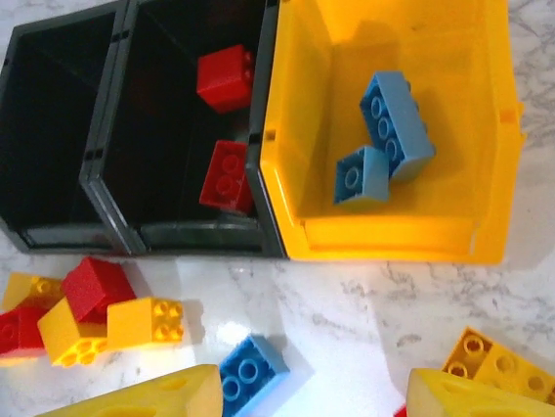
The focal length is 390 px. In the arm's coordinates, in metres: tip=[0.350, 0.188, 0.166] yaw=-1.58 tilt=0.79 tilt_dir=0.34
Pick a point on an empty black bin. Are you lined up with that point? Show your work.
Empty black bin: at (49, 137)
Going straight down, the gripper lands at: (399, 370)
Gap right in the image ≈ -0.280 m
Gap up in the image ≈ 0.188 m
Image right, in the arm's axes = (cos(yaw), sin(yaw)) = (cos(-1.58), sin(-1.58)) = (-0.009, -1.000)
Image up, in the arm's axes = (-sin(yaw), cos(yaw)) = (1.000, -0.009)
Move = gap right × image right + gap up × image up = -0.280 × (-0.009, -1.000) + 0.188 × (1.000, -0.009) = (0.191, 0.278) m
Goal = tip + move = (0.350, 0.188) + (0.191, 0.278) = (0.541, 0.466) m
Distance to move = √(0.191² + 0.278²) = 0.337 m
Lined up (within 0.02 m)? 0.337 ≥ 0.02, so no
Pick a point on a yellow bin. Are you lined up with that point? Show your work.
Yellow bin: at (392, 230)
Going straight down, the gripper lands at: (399, 370)
Gap right in the image ≈ 0.006 m
Gap up in the image ≈ 0.073 m
Image right, in the arm's axes = (cos(yaw), sin(yaw)) = (cos(-1.58), sin(-1.58)) = (-0.009, -1.000)
Image up, in the arm's axes = (-sin(yaw), cos(yaw)) = (1.000, -0.009)
Move = gap right × image right + gap up × image up = 0.006 × (-0.009, -1.000) + 0.073 × (1.000, -0.009) = (0.073, -0.007) m
Goal = tip + move = (0.350, 0.188) + (0.073, -0.007) = (0.423, 0.181) m
Distance to move = √(0.073² + (-0.007)²) = 0.073 m
Lined up (within 0.02 m)? 0.073 ≥ 0.02, so no
